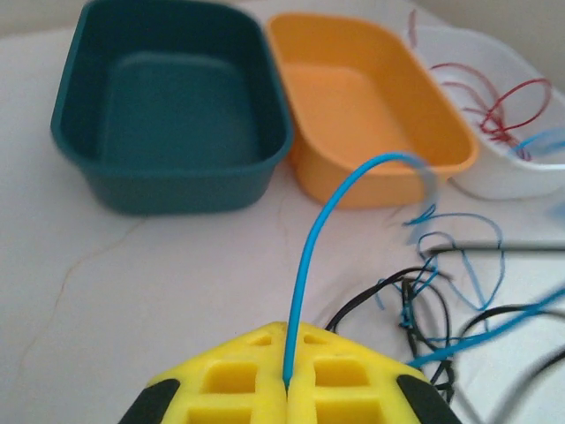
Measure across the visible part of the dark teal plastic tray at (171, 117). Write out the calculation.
Real size ≈ 16.3 cm
Opposite edges: (55, 106), (287, 106)
Size in pixels = 287 - 55 = 232 px
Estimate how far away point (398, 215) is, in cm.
32.1
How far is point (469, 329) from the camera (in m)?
0.266
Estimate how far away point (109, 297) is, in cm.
22.8
